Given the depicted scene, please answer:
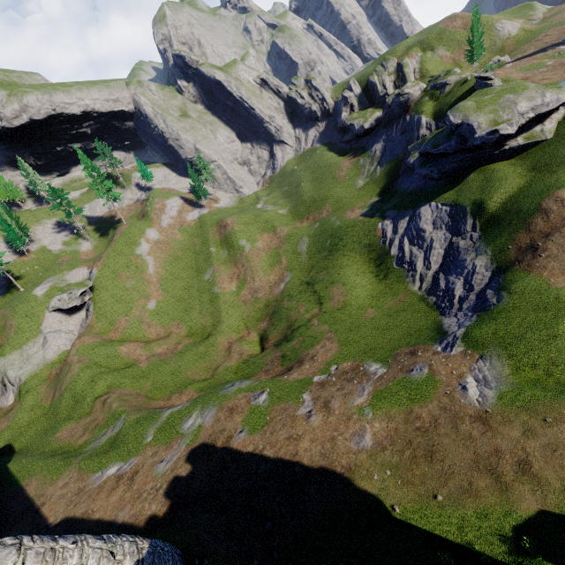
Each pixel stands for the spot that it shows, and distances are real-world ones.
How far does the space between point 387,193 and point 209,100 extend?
59.6m

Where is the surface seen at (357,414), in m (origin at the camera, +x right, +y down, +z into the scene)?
(5.43, 9.50, 20.33)

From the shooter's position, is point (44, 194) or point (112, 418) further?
point (44, 194)

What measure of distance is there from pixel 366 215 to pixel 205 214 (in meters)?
37.7

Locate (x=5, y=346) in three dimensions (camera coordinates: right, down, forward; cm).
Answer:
(-4332, 1002, 4422)

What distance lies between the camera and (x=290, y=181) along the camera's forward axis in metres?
69.5

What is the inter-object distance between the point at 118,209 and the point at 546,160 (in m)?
78.9

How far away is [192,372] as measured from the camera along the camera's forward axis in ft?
124

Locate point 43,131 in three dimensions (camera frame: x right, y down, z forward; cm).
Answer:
(-5558, -3524, 6575)

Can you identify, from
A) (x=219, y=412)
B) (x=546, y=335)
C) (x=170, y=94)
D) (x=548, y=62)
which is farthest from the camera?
(x=170, y=94)

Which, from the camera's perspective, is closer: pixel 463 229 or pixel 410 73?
pixel 463 229

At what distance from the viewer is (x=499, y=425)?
1592cm

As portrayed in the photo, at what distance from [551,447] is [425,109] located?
1989 inches

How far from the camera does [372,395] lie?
21.3 m

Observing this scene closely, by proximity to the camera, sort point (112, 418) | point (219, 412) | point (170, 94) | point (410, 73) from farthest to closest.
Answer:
point (170, 94), point (410, 73), point (112, 418), point (219, 412)

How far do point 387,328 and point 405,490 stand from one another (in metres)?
17.2

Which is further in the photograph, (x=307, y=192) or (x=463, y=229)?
(x=307, y=192)

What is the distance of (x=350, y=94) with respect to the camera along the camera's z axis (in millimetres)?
62500

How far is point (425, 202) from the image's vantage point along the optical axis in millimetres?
37781

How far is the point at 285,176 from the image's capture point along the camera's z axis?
236 feet

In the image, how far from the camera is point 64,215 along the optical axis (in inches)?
2697

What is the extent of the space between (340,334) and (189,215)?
48532 millimetres

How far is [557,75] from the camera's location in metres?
36.6
